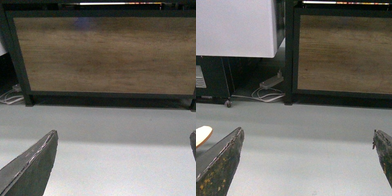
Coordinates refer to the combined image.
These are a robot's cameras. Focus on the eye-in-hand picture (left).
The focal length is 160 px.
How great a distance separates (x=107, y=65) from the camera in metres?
0.903

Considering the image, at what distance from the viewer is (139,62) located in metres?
0.868

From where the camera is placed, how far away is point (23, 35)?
877 mm

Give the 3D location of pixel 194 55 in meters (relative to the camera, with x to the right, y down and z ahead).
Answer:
(0.506, -0.225, 0.812)

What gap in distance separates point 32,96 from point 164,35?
895 mm

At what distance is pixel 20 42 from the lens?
0.903m

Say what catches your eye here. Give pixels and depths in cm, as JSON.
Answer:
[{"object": "wood panel", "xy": [114, 53], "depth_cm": 86.1}]

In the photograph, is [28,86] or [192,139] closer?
[192,139]

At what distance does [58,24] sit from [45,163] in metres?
0.855

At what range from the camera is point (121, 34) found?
806 mm

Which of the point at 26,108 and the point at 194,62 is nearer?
the point at 194,62

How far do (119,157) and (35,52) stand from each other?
0.707m

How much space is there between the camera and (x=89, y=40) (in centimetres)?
84.3

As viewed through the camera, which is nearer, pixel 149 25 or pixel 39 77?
pixel 149 25

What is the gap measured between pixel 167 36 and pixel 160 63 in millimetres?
140

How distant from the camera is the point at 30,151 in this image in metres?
0.080

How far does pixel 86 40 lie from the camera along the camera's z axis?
84.4 cm

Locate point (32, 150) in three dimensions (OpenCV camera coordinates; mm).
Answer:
(-32, 25, 81)
